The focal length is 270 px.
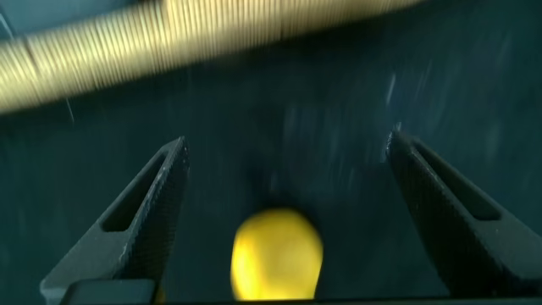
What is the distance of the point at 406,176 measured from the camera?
4.03 inches

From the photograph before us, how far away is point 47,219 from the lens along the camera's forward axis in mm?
217

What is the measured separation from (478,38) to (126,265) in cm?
27.4

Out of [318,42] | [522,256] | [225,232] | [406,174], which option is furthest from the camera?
[225,232]

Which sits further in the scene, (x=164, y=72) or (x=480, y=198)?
(x=164, y=72)

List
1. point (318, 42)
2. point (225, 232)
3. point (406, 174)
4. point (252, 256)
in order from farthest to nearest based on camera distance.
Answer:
point (225, 232), point (318, 42), point (252, 256), point (406, 174)

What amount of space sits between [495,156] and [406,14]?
14.1 cm

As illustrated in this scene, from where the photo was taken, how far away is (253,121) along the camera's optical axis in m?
0.213

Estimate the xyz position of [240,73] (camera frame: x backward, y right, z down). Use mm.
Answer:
(-207, -19, -59)

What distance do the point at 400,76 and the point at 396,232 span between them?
0.131 metres

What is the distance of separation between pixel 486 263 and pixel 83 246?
0.337ft

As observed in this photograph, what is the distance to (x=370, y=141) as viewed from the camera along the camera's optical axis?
0.727ft

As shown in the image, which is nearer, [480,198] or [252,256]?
[480,198]

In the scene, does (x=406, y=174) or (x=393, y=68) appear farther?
(x=393, y=68)

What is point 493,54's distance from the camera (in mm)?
214

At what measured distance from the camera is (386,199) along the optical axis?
23.1cm

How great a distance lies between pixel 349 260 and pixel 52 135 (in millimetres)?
261

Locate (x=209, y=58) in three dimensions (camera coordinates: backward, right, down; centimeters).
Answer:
(-20.4, -4.2, -6.9)

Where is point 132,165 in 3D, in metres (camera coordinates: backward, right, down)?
(-0.214, -0.104, 0.011)

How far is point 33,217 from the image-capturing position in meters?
0.217

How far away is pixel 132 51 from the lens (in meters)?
0.181

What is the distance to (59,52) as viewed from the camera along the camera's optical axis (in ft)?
0.545

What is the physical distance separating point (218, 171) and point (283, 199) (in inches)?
2.25
